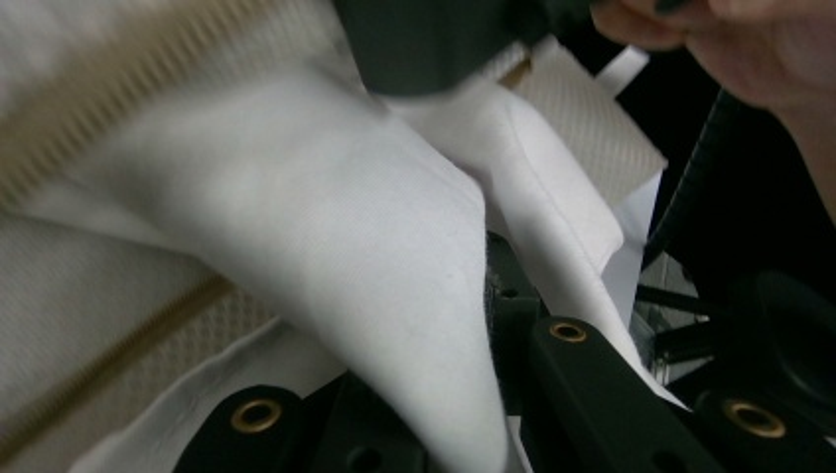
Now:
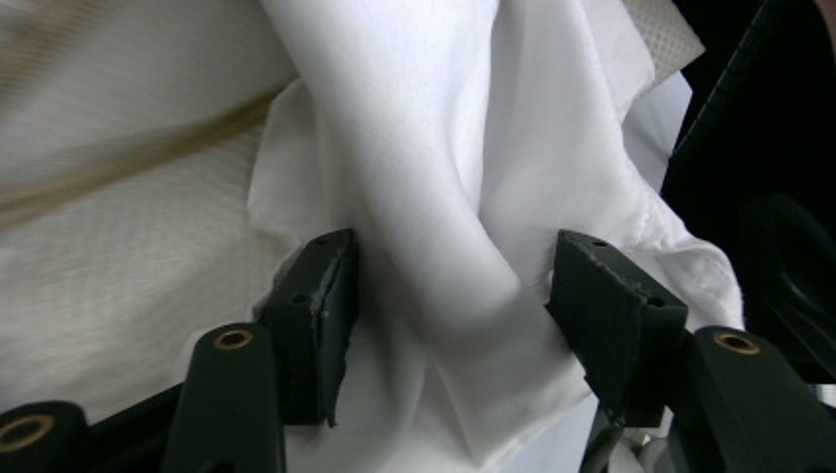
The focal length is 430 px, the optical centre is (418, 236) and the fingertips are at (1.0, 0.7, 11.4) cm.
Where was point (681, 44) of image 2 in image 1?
[640, 165]
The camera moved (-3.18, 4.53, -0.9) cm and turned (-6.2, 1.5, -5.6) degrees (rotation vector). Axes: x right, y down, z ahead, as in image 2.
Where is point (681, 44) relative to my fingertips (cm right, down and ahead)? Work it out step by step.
Same point in image 1: (640, 165)
Lens distortion: small
Without the rotation = (640, 165) rotated by (6.2, -1.5, 5.6) degrees = (639, 139)
Disparity in y = 139 − 44 = 95 px
Pixels from centre = 139 − 236 = -97 px
Depth = (focal length × move down − pixels from centre × move ahead) / disparity = (430 × 4.53 − (-97) × (-0.9)) / 95 = (1947.9 − 87.3) / 95 = 1860.6 / 95 = 19.6 cm
Right of the camera ≈ 12.1 cm
Down from the camera ≈ -8.9 cm
From the fingertips = (right, down, depth) − fingertips = (12.1, -8.9, 19.6) − (1.0, 0.7, 11.4) = (11.1, -9.6, 8.2) cm
Between the fingers? no
